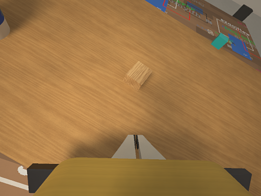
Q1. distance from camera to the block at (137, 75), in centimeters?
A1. The block at (137, 75) sits about 17.3 centimeters away.

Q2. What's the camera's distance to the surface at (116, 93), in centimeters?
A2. 16.9 centimeters or so.

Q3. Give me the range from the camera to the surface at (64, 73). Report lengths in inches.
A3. The surface at (64, 73) sits about 6.3 inches away.

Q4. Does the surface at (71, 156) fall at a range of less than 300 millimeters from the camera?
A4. yep

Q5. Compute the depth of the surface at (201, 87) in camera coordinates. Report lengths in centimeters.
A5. 23.0 centimeters from the camera.

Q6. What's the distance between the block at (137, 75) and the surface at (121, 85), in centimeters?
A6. Just about 2.6 centimeters.

